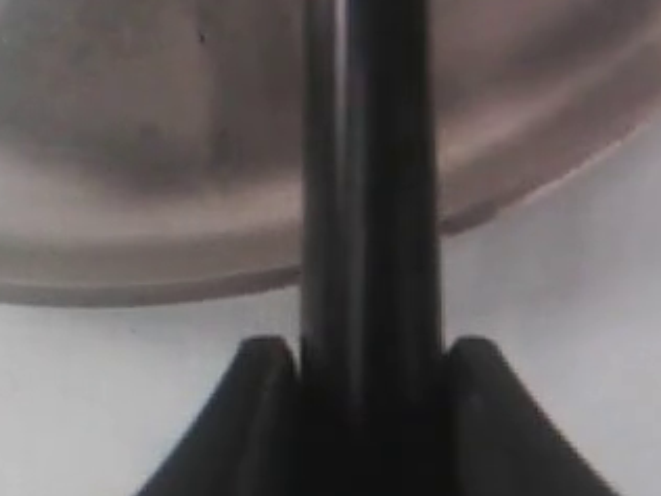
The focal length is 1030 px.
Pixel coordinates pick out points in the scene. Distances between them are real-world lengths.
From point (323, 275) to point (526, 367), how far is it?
76 millimetres

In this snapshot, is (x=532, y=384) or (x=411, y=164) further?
(x=532, y=384)

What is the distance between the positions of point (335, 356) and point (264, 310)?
0.070 m

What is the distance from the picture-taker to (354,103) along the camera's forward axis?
114 millimetres

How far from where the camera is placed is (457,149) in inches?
6.73

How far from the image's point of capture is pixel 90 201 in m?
0.170

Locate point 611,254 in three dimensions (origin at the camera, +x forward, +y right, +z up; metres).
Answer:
(0.179, 0.049, -0.001)

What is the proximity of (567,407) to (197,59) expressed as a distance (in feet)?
0.286

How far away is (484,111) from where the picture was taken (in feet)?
0.562

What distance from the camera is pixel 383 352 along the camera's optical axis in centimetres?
11.1

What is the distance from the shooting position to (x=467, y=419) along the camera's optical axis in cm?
11.0

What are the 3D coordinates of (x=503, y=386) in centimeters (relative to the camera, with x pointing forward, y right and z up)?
(11.4, 1.9, -1.5)

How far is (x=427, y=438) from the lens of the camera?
0.111m

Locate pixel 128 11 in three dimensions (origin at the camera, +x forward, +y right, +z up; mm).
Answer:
(170, -33, 39)

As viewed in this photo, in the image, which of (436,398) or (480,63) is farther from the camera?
(480,63)

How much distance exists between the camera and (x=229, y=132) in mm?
169

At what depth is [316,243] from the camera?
11.6cm

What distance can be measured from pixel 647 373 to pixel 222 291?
75 millimetres

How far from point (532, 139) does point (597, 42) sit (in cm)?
1.9

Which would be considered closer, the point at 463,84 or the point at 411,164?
the point at 411,164
